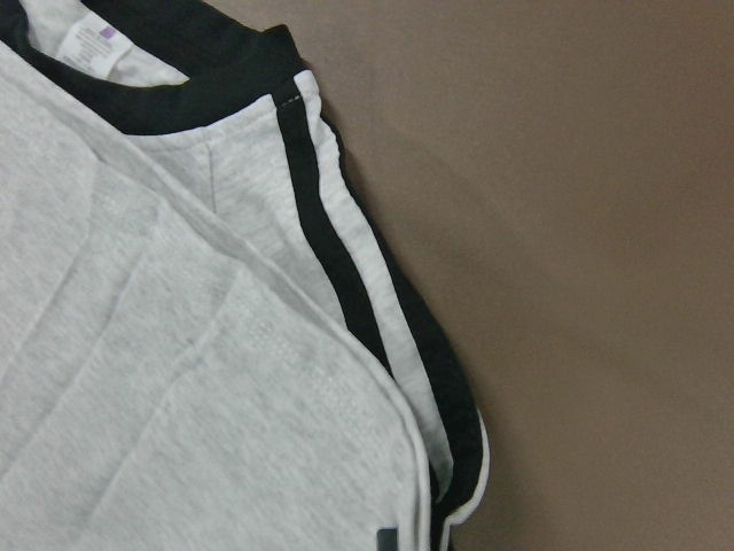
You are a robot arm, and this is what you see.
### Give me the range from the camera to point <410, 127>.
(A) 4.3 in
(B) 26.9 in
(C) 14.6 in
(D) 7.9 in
(D)

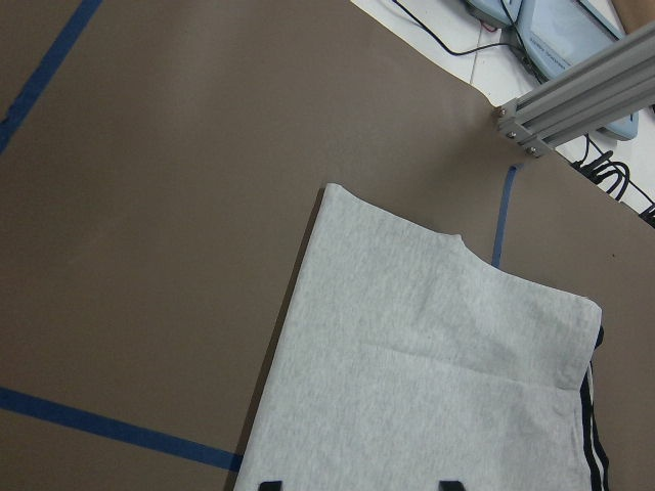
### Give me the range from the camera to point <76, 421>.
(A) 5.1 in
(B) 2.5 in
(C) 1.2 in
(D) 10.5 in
(D)

